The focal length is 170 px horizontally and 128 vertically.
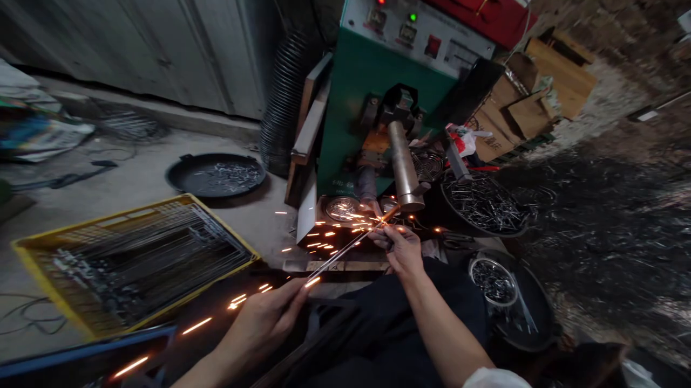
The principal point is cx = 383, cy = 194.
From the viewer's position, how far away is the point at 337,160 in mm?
634

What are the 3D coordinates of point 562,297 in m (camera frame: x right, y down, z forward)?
(1.270, 0.972, 1.199)

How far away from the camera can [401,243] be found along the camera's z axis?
320 mm

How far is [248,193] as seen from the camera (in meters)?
1.001

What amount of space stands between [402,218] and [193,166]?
121.9cm

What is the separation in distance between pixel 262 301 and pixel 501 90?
1249 millimetres

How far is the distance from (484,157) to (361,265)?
109.2cm

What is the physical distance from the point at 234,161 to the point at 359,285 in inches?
47.10

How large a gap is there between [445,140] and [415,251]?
0.422 metres

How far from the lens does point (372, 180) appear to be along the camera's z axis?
536 mm

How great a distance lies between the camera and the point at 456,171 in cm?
43.7

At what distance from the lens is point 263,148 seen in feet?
3.094

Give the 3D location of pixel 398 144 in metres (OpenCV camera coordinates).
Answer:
(0.032, -0.134, 0.351)

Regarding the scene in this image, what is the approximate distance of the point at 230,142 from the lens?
44.92 inches

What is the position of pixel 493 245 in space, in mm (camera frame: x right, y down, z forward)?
(549, 343, 844)

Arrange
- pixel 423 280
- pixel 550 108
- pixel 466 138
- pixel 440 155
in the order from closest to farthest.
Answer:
1. pixel 423 280
2. pixel 440 155
3. pixel 466 138
4. pixel 550 108

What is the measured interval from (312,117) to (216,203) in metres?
1.060

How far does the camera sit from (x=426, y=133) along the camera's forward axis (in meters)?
0.544

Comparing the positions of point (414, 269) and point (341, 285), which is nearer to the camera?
point (414, 269)

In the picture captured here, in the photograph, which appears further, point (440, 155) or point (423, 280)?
point (440, 155)

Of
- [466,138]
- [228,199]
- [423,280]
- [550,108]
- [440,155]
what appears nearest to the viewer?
[423,280]

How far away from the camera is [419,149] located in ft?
1.893

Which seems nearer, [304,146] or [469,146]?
[304,146]
